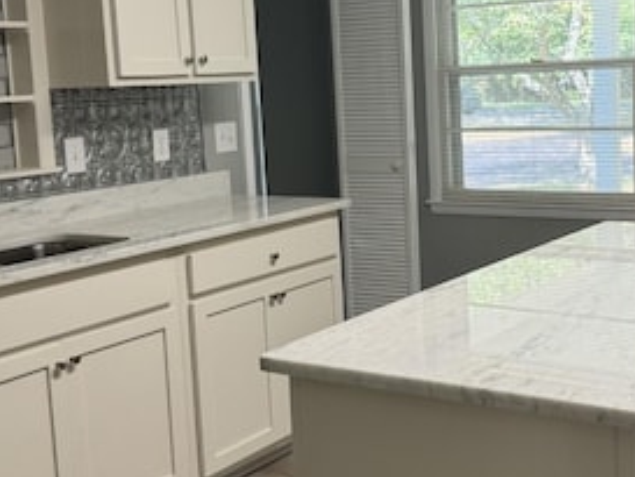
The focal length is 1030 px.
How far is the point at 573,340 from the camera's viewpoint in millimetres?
1810

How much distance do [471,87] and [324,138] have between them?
107cm

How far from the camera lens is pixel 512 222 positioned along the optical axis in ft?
16.7

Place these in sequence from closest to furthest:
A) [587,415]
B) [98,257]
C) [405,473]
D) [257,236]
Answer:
[587,415], [405,473], [98,257], [257,236]

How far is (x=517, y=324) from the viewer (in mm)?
1945

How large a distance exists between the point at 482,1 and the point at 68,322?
293 cm

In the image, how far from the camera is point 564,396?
1.52 m

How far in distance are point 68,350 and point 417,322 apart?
1.31 m

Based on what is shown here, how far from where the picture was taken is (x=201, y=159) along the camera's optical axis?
418 centimetres

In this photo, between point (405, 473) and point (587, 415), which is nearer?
point (587, 415)

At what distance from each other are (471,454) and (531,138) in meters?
3.52

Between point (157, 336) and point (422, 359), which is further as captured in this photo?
point (157, 336)

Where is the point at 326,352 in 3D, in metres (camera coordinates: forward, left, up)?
(1.84, -0.02, -0.20)

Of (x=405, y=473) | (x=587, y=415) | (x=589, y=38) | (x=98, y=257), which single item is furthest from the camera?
(x=589, y=38)

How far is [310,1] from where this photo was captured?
18.9 feet

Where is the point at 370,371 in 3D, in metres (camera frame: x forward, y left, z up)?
(1.72, -0.09, -0.22)

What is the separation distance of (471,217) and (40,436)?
9.32 ft

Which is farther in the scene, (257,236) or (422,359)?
(257,236)

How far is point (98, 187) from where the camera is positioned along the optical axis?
3783 mm

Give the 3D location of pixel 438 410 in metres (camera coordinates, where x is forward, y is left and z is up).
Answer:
(1.69, -0.20, -0.28)

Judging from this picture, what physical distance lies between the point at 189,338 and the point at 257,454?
58 cm

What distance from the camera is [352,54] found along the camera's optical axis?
489cm

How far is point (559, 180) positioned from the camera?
4.92 meters
